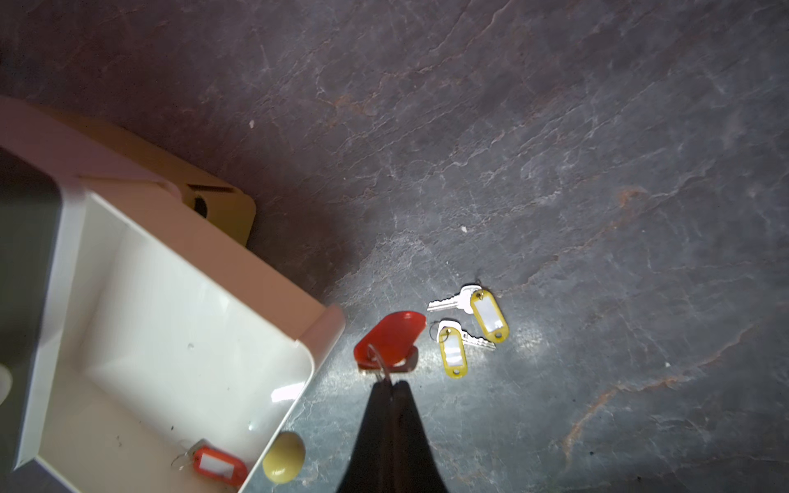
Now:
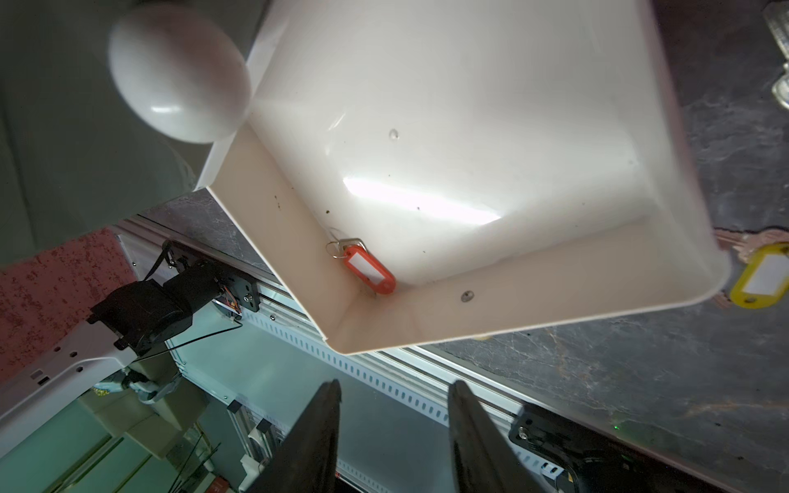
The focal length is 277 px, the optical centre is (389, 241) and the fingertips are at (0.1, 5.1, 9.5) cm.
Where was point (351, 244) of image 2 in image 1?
[198, 448]
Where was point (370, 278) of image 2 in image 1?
[224, 474]
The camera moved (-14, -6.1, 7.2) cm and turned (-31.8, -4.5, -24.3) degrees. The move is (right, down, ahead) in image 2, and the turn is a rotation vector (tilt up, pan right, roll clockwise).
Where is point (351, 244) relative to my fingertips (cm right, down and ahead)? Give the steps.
Same point in image 1: (198, 448)
Lens distortion: small
Without the rotation = (198, 448) rotated by (31.8, 4.5, 24.3) degrees = (225, 194)
Parallax in x = 225 − 351 = -126 px
Pixels from centre = 225 − 389 = -164 px
Depth = (focal length × move right − pixels from centre × move ahead) / parallax = (277 × (-14) − (-164) × 7.2) / (-126) = (-3878 − (-1180.8)) / (-126) = -2697.2 / (-126) = 21.4 cm
Right of the camera = (x − centre x) × depth / focal length = (351 − 389) × 21.4 / 277 = -2.9 cm
Down from the camera = (y − centre y) × depth / focal length = (244 − 241) × 21.4 / 277 = 0.2 cm
Offset = (right, down, depth) − fingertips = (-2.9, 0.2, 21.4) − (0.1, 5.1, 9.5) = (-3.0, -4.9, 11.9) cm
Is that point where the fingertips would close? no
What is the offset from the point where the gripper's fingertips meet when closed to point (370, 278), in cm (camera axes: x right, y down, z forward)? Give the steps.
Same point in image 1: (224, 474)
Lens distortion: small
Without the rotation = (224, 474) rotated by (31.8, 4.5, 24.3) degrees = (243, 220)
Parallax in x = 243 − 370 = -127 px
Pixels from centre = 243 − 389 = -146 px
Depth = (focal length × move right − pixels from centre × move ahead) / parallax = (277 × (-14) − (-146) × 7.2) / (-127) = (-3878 − (-1051.2)) / (-127) = -2826.8 / (-127) = 22.3 cm
Right of the camera ≈ -1.5 cm
Down from the camera ≈ 2.8 cm
Offset = (right, down, depth) − fingertips = (-1.5, 2.8, 22.3) − (0.1, 5.1, 9.5) = (-1.6, -2.3, 12.8) cm
Is that point where the fingertips would close? no
